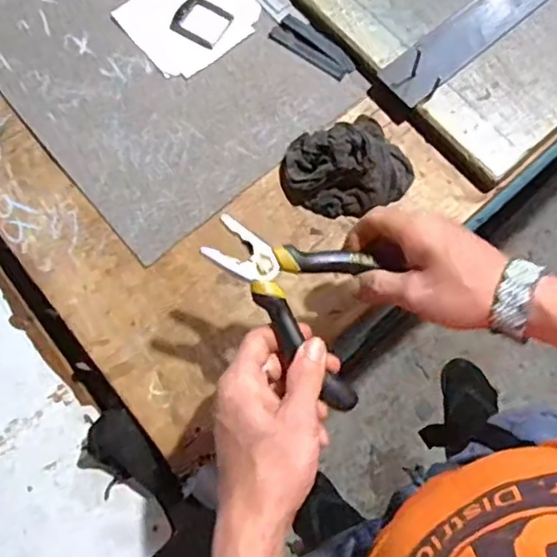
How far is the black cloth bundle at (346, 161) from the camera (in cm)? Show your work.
Endpoints: (279, 170), (414, 170)
Physical size ≈ 12.3 cm
Size in pixels = 414 − 279 = 135 px
Focal length ≈ 620 px
Depth = focal length × physical size ÷ size in pixels = 620 × 12.3 ÷ 135 = 56.5 cm
